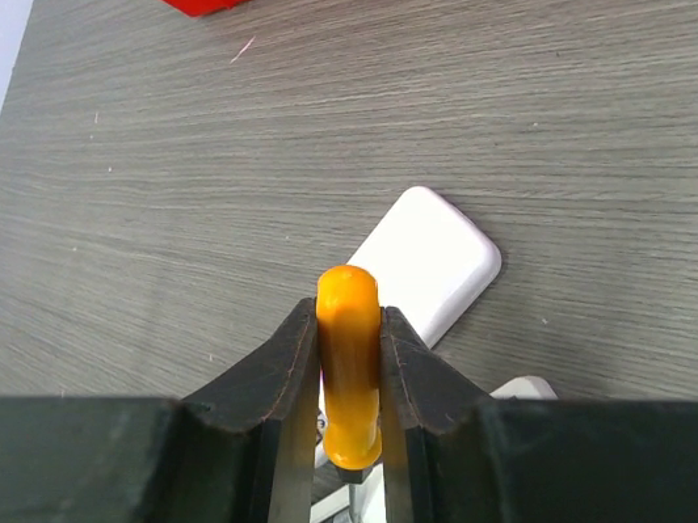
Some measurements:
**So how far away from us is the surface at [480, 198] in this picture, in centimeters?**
Approximately 21.9 centimeters.

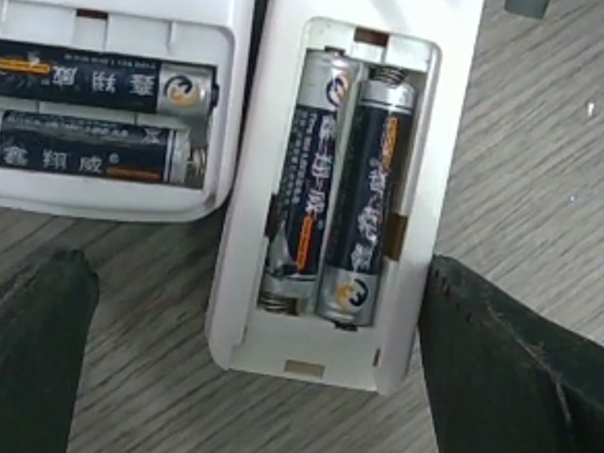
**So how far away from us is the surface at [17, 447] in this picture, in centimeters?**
Approximately 10.9 centimeters.

